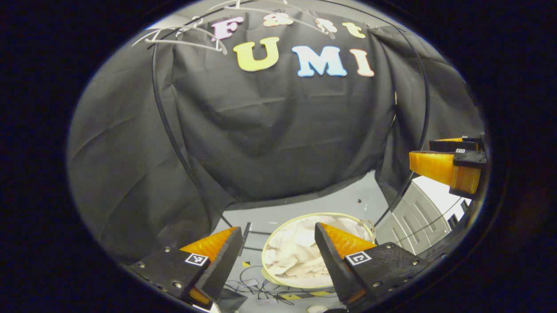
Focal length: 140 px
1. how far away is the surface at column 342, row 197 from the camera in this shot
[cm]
~106.4 cm
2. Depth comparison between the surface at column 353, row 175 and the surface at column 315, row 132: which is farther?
the surface at column 353, row 175
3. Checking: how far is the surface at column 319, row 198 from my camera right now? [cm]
~109.1 cm
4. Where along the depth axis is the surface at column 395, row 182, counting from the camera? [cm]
~94.4 cm
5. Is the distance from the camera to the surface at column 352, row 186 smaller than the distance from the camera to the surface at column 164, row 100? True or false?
false
